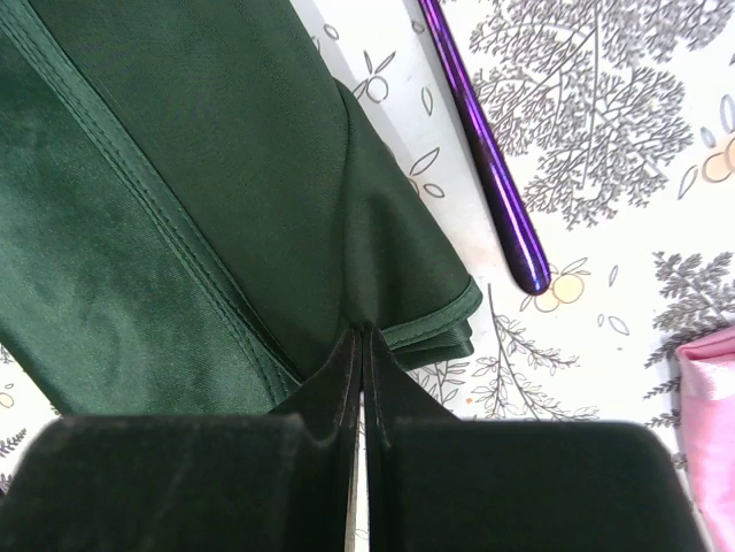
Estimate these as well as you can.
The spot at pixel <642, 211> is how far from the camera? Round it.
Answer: 13 cm
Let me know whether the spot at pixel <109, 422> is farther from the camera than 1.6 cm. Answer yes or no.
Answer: yes
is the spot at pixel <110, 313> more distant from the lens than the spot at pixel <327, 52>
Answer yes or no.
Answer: yes
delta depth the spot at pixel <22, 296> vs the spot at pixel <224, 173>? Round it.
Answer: 3 cm
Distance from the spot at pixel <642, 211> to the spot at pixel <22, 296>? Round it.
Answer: 22 cm
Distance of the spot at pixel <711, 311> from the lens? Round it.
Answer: 14 cm
